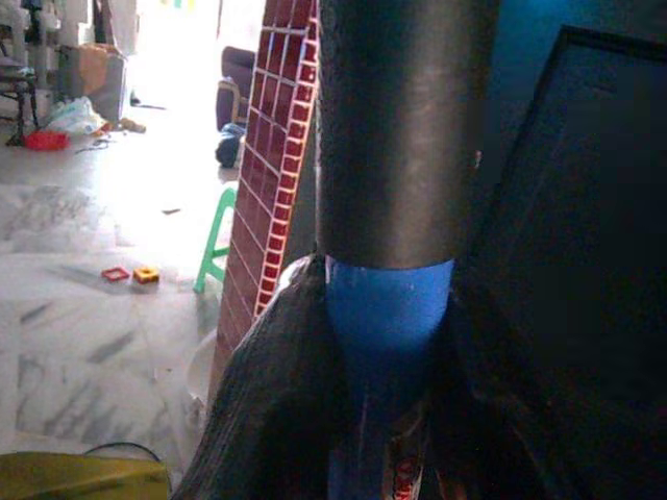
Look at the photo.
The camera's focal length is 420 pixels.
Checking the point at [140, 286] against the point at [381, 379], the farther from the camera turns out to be the point at [140, 286].
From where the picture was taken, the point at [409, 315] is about 7 cm away.
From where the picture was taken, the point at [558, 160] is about 43 cm away.
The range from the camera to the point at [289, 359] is 6 cm.
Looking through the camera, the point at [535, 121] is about 43 cm away.
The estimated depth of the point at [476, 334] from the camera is 6 cm.
